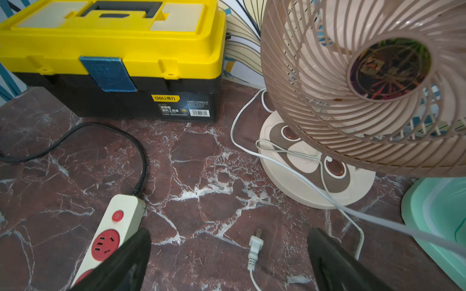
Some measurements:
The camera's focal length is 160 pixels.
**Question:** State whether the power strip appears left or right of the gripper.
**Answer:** Left

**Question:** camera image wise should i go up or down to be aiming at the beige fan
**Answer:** Up

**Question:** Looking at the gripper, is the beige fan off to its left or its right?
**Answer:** Right

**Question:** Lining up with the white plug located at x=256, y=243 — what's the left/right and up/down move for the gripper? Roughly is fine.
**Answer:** 0.04 meters to the right and 0.14 meters down

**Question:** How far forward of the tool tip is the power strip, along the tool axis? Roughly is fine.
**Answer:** 0.11 meters

